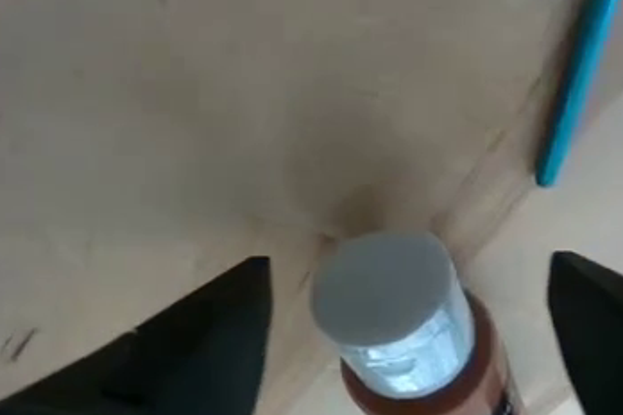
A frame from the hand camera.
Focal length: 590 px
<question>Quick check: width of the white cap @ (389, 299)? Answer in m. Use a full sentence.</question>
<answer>The width of the white cap @ (389, 299) is 0.024 metres.</answer>
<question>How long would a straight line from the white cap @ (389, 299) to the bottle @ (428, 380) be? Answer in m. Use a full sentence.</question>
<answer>The bottle @ (428, 380) lies at a distance from the white cap @ (389, 299) of about 0.019 metres.</answer>
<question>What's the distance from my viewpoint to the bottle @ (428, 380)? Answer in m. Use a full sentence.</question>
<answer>The camera is separated from the bottle @ (428, 380) by 0.108 metres.</answer>
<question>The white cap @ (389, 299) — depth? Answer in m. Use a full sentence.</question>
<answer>The camera is separated from the white cap @ (389, 299) by 0.102 metres.</answer>
